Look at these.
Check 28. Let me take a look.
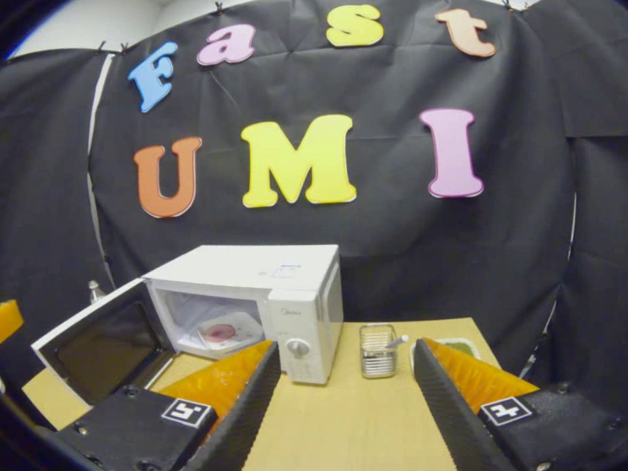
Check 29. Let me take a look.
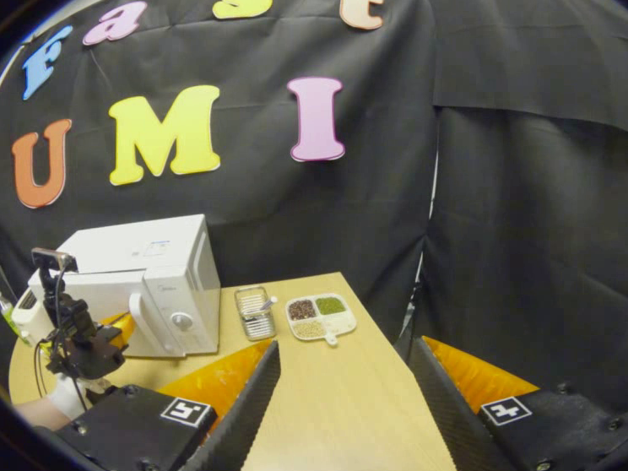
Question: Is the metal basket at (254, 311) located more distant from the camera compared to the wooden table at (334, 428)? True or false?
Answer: True.

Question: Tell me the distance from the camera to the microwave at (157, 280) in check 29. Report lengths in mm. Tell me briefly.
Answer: Maybe 411mm.

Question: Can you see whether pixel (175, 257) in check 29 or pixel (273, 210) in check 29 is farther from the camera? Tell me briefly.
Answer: That would be pixel (273, 210) in check 29.

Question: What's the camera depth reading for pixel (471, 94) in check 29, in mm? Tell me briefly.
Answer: The depth is 631mm.

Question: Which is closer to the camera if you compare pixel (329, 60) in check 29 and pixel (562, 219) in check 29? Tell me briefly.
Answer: Pixel (562, 219) in check 29 is closer to the camera.

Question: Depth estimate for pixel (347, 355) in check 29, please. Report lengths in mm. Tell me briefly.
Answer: 515mm, roughly.

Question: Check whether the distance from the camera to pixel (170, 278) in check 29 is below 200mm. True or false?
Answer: False.

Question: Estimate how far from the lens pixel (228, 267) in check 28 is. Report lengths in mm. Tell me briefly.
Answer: Close to 579mm.

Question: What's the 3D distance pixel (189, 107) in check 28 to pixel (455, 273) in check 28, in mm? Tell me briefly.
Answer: Straight line: 1077mm.

